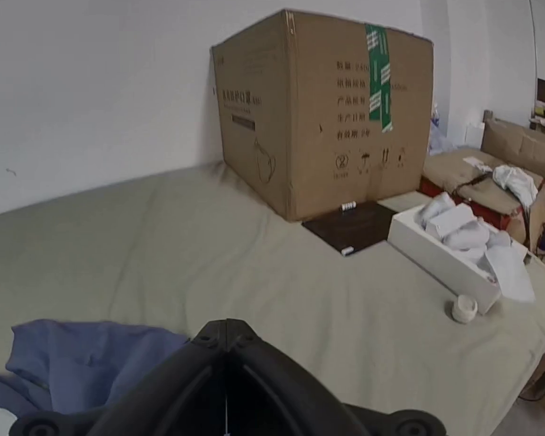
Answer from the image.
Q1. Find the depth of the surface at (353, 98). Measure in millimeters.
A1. 589 millimeters

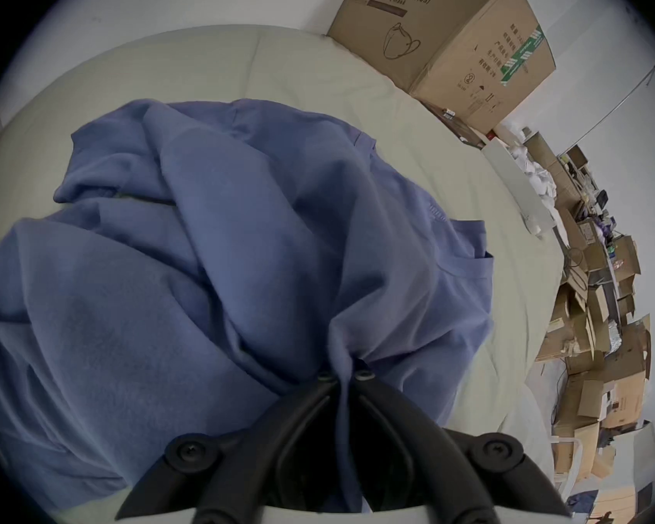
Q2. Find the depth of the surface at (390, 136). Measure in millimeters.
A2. 253 millimeters

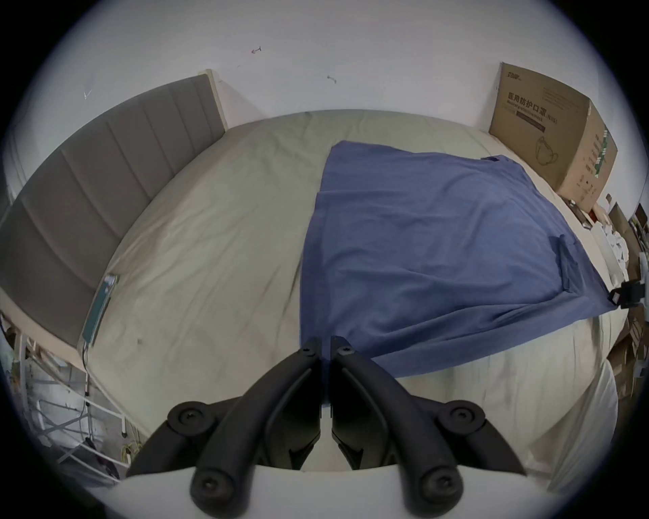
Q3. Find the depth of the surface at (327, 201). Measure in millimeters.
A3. 289 millimeters

